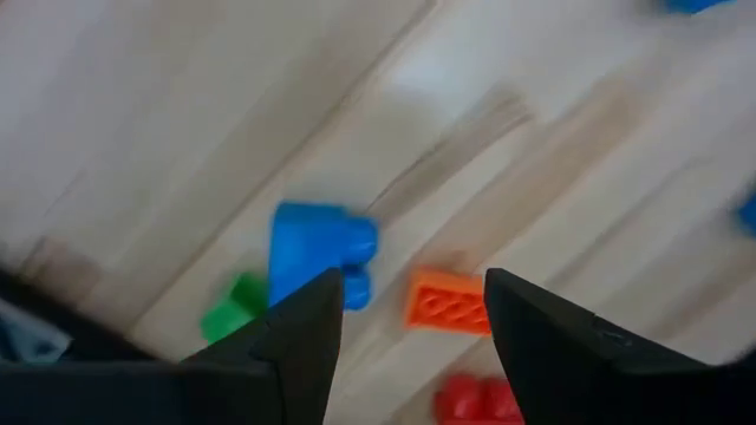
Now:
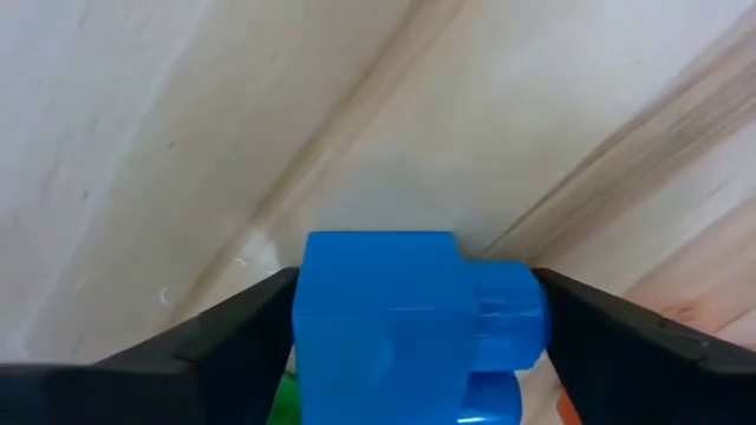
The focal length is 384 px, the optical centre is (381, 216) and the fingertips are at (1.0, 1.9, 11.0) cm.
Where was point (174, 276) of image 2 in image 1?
[207, 223]
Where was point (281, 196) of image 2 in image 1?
[264, 188]
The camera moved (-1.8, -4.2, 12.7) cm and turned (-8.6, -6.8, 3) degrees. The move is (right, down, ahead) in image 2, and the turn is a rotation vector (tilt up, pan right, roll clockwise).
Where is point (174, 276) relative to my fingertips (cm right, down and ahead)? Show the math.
Match in image 1: (207, 223)
Lens distortion: small
Without the rotation = (207, 223) rotated by (8.6, 6.8, -3) degrees = (258, 174)
Disparity in y = 174 - 276 = -102 px
Pixels from centre = 174 - 216 = -42 px
Depth = (focal length * move down - pixels from centre * move ahead) / disparity = (384 * (-4.2) - (-42) * 12.7) / (-102) = (-1612.8 - (-533.4)) / (-102) = -1079.4 / (-102) = 10.6 cm
Right of the camera = (x - centre x) * depth / focal length = (174 - 381) * 10.6 / 384 = -5.7 cm
Down from the camera = (y - centre y) * depth / focal length = (276 - 216) * 10.6 / 384 = 1.7 cm
From the fingertips = (right, down, depth) - fingertips = (-5.7, 1.7, 10.6) - (1.0, 1.9, 11.0) = (-6.7, -0.2, -0.4) cm
Between the fingers? no
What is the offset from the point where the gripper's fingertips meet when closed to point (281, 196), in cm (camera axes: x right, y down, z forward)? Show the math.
Match in image 1: (264, 188)
Lens distortion: small
Without the rotation = (264, 188) rotated by (8.6, 6.8, -3) degrees = (308, 136)
Disparity in y = 136 - 196 = -60 px
Pixels from centre = 136 - 216 = -80 px
Depth = (focal length * move down - pixels from centre * move ahead) / disparity = (384 * (-4.2) - (-80) * 12.7) / (-60) = (-1612.8 - (-1016)) / (-60) = -596.8 / (-60) = 9.9 cm
Right of the camera = (x - centre x) * depth / focal length = (281 - 381) * 9.9 / 384 = -2.6 cm
Down from the camera = (y - centre y) * depth / focal length = (196 - 216) * 9.9 / 384 = -0.5 cm
From the fingertips = (right, down, depth) - fingertips = (-2.6, -0.5, 9.9) - (1.0, 1.9, 11.0) = (-3.6, -2.4, -1.1) cm
Between the fingers? no
